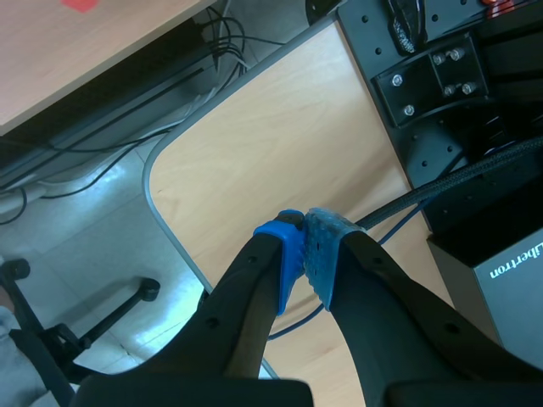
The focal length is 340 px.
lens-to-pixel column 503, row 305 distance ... 32cm.
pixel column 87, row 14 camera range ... 29cm.
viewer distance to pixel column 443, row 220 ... 36cm.
